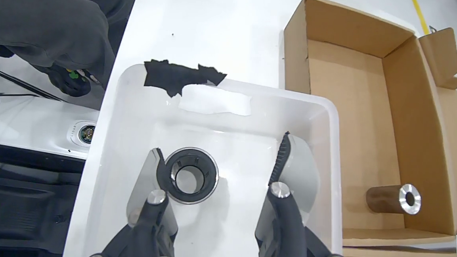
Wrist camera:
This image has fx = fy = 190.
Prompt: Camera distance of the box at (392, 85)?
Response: 320 mm

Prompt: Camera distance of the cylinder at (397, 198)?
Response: 228 mm

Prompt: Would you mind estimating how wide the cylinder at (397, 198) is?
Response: 36 mm

